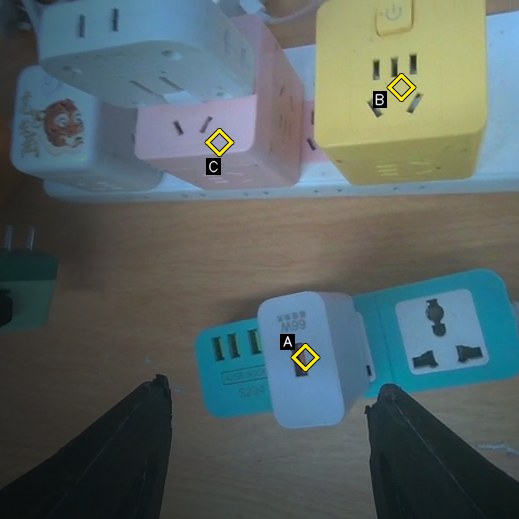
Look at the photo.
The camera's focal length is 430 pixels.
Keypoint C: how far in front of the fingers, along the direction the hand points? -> Roughly 4.1 inches.
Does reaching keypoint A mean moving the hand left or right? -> Right.
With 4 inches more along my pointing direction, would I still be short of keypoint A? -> No.
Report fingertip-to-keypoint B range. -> Roughly 4.6 inches.
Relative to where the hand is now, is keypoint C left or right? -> Left.
